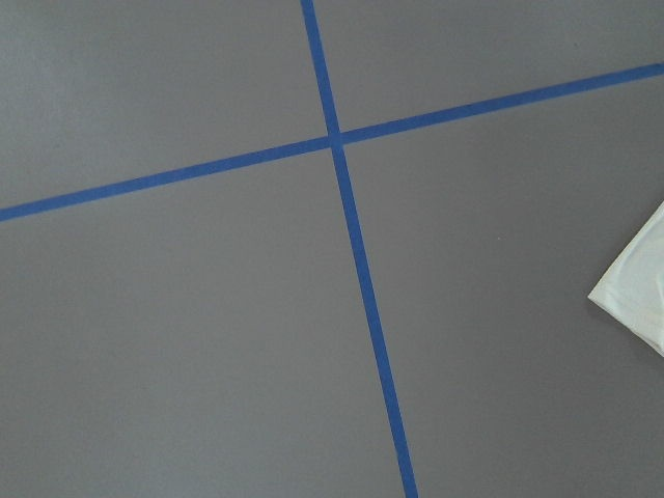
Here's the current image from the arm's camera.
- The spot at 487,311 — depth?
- 39.1 cm
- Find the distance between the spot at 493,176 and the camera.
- 40.0 cm
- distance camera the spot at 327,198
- 40.4 cm
